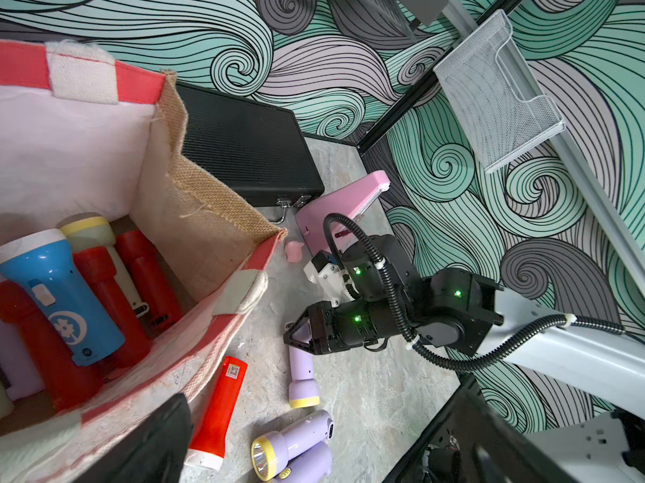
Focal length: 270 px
range to the spot at (562, 168) - 23.0 in
range to the spot at (63, 434) - 4.5 in
range to the spot at (69, 467) - 4.6 in
range to the spot at (308, 69) - 23.8 in
range to the spot at (533, 412) - 26.0 in
